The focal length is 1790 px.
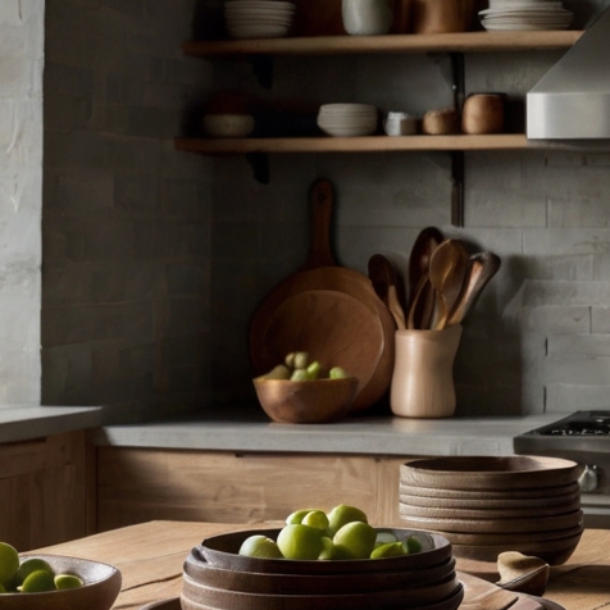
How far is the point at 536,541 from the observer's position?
7.70 feet

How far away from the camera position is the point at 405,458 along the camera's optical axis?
426 cm

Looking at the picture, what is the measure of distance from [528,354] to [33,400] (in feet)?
4.70

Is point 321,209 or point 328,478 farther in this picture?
point 321,209

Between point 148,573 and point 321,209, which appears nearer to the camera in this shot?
point 148,573

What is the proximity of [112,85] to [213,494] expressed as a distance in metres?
1.13

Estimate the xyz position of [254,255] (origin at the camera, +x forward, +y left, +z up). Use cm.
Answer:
(535, 15, 15)

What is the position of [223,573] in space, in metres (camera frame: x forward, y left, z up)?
(1.70, 0.08, -0.25)

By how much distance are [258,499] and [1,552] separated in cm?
251

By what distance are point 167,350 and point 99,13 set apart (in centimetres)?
99

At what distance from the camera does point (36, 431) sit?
13.9ft

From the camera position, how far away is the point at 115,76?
15.8 ft

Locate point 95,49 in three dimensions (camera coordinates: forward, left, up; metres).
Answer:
(4.72, 0.55, 0.67)

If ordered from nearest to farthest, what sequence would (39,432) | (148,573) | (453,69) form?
(148,573) → (39,432) → (453,69)

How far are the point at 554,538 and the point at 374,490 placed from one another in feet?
6.63

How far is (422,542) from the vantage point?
1840 millimetres

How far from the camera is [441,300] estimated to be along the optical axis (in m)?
5.03

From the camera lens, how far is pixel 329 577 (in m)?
1.67

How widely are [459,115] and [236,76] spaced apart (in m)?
0.75

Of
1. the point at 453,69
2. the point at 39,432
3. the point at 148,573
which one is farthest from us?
the point at 453,69

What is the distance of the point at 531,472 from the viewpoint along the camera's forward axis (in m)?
2.34

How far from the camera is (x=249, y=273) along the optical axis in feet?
17.6
